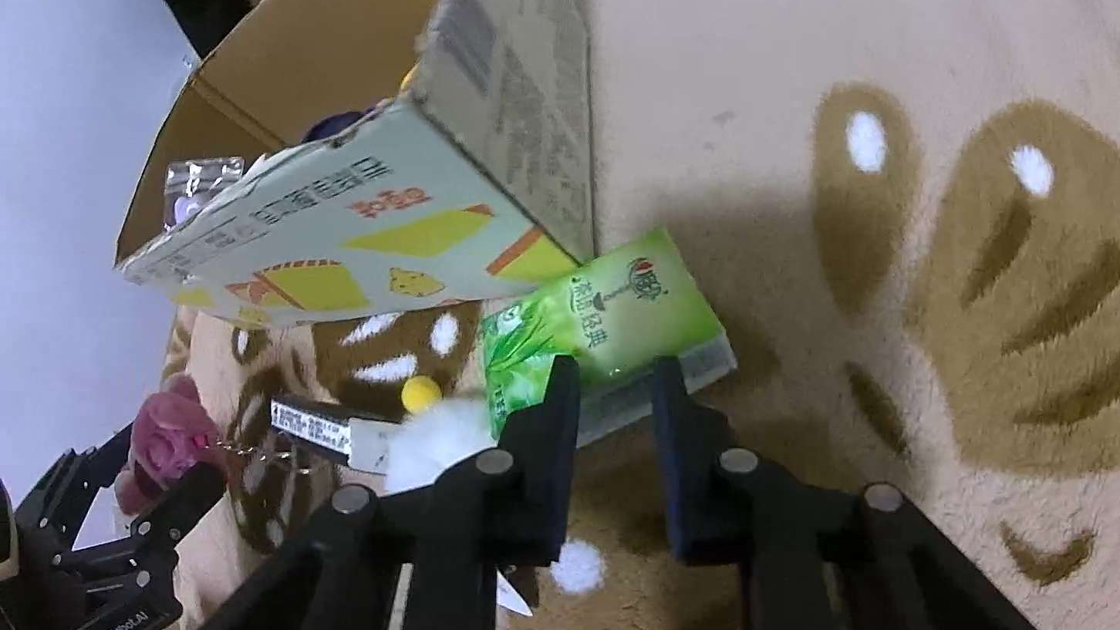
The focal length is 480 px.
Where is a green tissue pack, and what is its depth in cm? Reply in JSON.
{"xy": [627, 309], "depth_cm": 13.9}
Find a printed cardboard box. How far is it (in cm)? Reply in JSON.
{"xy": [456, 191], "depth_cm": 11.5}
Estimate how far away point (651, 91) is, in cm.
21.2
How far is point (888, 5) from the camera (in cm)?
18.9
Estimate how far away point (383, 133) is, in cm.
8.9
